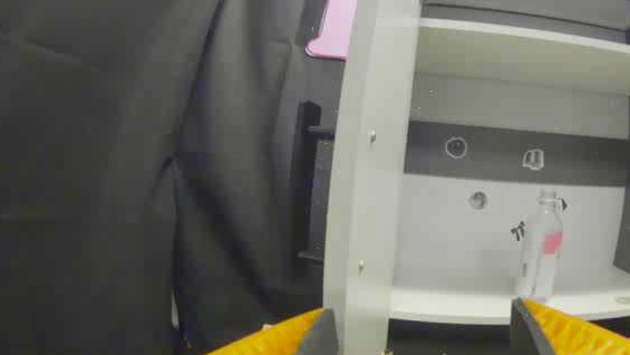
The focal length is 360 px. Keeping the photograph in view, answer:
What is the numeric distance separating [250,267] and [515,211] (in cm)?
77.4

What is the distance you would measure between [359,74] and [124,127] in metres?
0.854

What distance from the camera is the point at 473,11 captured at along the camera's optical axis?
665 mm

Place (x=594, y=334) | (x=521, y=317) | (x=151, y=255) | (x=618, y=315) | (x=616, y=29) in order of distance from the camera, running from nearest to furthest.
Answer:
(x=594, y=334)
(x=521, y=317)
(x=618, y=315)
(x=616, y=29)
(x=151, y=255)

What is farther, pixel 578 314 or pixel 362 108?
pixel 578 314

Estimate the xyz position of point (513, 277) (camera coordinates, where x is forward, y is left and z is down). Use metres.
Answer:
(0.631, -0.391, 0.251)

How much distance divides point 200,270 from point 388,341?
618 millimetres

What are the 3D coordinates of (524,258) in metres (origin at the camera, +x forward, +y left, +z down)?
(0.485, -0.321, 0.159)

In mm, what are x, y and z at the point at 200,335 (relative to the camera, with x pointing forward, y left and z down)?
(1057, 419, 600)

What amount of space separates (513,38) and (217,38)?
0.952 meters

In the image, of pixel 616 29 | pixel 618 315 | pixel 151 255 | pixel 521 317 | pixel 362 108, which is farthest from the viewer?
pixel 151 255

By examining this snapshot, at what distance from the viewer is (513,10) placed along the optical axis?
0.627 metres

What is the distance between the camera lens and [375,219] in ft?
0.914

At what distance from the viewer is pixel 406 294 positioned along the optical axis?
0.565 metres

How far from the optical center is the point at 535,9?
1.932ft

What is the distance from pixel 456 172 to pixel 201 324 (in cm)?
95.9

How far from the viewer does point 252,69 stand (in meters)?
1.093

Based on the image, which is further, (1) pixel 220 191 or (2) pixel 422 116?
(1) pixel 220 191

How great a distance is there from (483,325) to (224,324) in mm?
785

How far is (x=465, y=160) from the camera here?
0.707 metres

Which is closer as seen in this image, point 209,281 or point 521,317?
point 521,317

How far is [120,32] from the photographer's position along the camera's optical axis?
2.559 feet

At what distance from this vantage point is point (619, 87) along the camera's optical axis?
1.757ft
